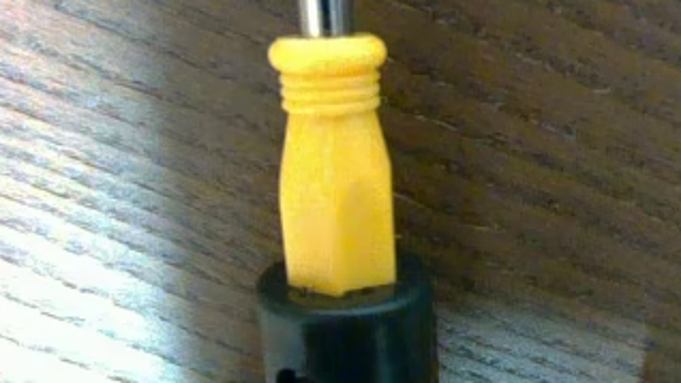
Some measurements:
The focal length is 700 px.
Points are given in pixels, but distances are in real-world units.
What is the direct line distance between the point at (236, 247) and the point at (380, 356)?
They're about 0.025m apart.

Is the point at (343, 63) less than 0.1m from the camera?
yes

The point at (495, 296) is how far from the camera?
The point at (495, 296) sits about 0.081m away.

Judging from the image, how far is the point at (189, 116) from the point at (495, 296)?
Around 0.040m.

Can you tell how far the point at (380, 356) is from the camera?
0.067m or so.

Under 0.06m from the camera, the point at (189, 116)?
no

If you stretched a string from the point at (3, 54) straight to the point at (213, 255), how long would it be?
The distance is about 0.030m.

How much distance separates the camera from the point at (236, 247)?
Its depth is about 0.084m.

